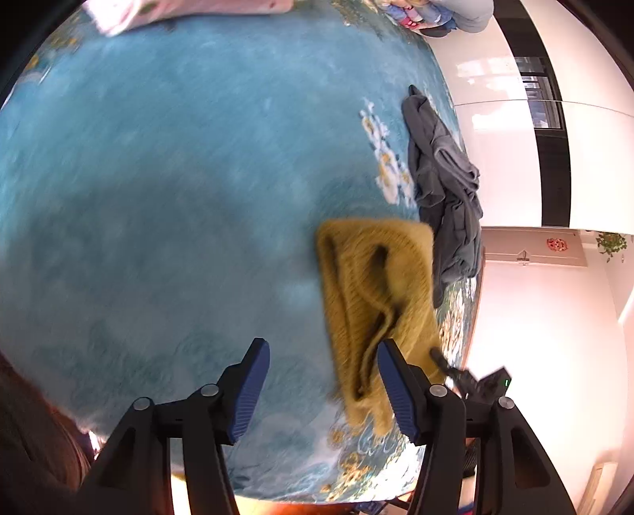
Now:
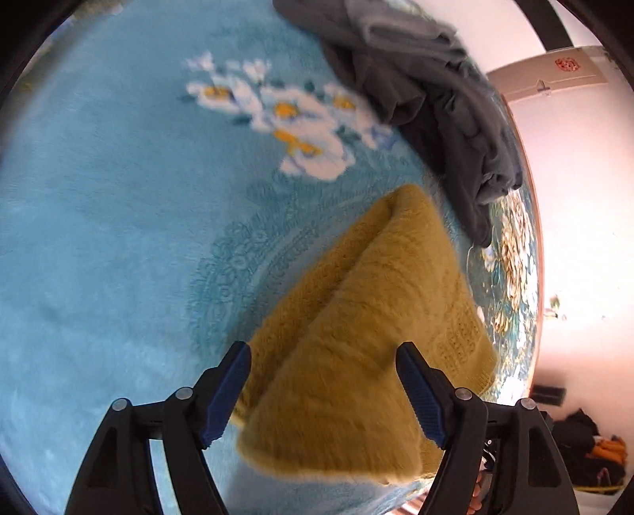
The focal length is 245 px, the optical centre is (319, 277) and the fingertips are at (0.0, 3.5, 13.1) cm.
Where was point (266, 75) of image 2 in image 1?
[386, 136]
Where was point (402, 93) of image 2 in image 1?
[435, 189]
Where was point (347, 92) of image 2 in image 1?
[408, 173]
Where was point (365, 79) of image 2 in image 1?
[421, 173]
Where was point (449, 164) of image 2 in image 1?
[438, 239]
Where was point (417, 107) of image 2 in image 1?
[437, 201]
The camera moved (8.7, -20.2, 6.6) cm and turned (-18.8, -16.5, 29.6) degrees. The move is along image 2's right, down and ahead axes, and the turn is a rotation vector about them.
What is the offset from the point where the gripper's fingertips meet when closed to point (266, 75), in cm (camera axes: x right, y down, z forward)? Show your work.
Same point in image 1: (386, 136)
Lens distortion: large, but it has little effect on this depth
With the camera's turn undone = (386, 136) rotated by (18.8, 16.5, -29.6) degrees = (359, -71)
Disparity in y = -71 - 75 = -146 px
Pixels from centre = -71 - 277 = -348 px
Depth = (focal length * move down - pixels from centre * move ahead) / disparity = (245 * (-20.2) - (-348) * 6.6) / (-146) = (-4949 - (-2296.8)) / (-146) = -2652.2 / (-146) = 18.2 cm
Right of the camera ≈ -5.4 cm
Down from the camera ≈ -20.7 cm
Offset = (right, down, depth) - fingertips = (-5.4, -20.7, 18.2) - (0.0, 3.5, 13.1) = (-5.4, -24.2, 5.1) cm
Is that point where the fingertips would close? no
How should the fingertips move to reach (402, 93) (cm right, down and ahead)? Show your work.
Same point in image 1: (435, 189)
Lens distortion: large, but it has little effect on this depth
With the camera's turn undone = (435, 189) rotated by (18.8, 16.5, -29.6) degrees = (464, -48)
Disparity in y = -48 - 93 = -141 px
Pixels from centre = -48 - 277 = -325 px
Depth = (focal length * move down - pixels from centre * move ahead) / disparity = (245 * (-20.2) - (-325) * 6.6) / (-141) = (-4949 - (-2145)) / (-141) = -2804 / (-141) = 19.9 cm
Right of the camera ≈ 9.1 cm
Down from the camera ≈ -20.1 cm
Offset = (right, down, depth) - fingertips = (9.1, -20.1, 19.9) - (0.0, 3.5, 13.1) = (9.1, -23.6, 6.8) cm
Is that point where the fingertips would close? no
